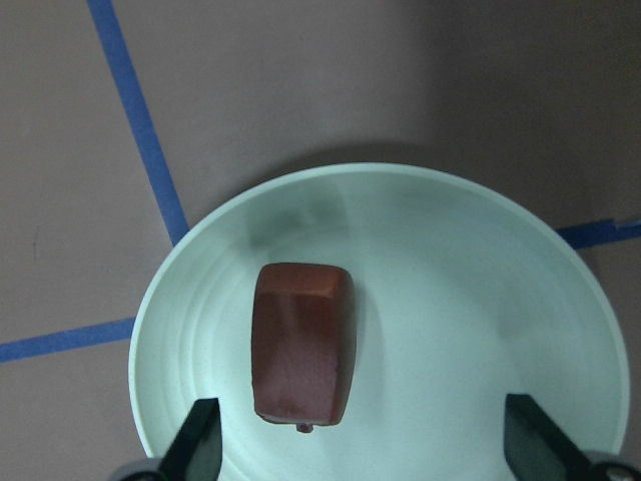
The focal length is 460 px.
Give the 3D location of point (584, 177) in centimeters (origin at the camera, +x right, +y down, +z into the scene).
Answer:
(10.2, -2.5, 18.1)

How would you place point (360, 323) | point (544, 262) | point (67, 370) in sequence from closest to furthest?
point (544, 262) → point (360, 323) → point (67, 370)

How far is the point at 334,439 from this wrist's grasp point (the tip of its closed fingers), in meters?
0.069

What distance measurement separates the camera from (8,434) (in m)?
0.245

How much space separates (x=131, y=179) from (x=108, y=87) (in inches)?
1.52

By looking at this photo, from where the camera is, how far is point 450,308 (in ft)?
0.644

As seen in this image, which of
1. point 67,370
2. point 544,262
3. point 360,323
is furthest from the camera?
point 67,370

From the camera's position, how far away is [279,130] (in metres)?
0.189

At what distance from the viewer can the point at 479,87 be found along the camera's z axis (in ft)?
0.580

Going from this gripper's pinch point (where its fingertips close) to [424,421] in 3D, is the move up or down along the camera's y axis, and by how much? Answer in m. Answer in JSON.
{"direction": "down", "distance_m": 0.024}

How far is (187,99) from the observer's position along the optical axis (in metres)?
0.190

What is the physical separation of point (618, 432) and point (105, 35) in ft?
0.838

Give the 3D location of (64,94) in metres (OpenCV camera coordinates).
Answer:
(-0.109, -0.062, 0.195)

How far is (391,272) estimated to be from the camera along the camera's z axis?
0.643 feet

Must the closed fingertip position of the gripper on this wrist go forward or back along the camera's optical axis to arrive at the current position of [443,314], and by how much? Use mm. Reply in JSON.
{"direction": "forward", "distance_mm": 37}

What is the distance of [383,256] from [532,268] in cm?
5.8

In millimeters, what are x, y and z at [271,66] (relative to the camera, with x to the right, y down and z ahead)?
(-20, -69, 183)

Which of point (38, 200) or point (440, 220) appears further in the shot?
point (38, 200)

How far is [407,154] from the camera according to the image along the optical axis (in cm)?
18.6

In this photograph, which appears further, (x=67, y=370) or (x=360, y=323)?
(x=67, y=370)

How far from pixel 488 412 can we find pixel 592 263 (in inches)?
3.06

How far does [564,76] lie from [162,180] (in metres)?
0.165

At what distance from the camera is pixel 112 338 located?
22.3 centimetres

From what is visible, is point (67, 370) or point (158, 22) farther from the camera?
point (67, 370)

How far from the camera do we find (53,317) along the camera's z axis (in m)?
0.223

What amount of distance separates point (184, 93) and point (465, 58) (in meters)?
0.111

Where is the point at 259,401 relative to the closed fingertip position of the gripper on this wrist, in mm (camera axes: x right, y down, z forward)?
(-36, 1, 11)
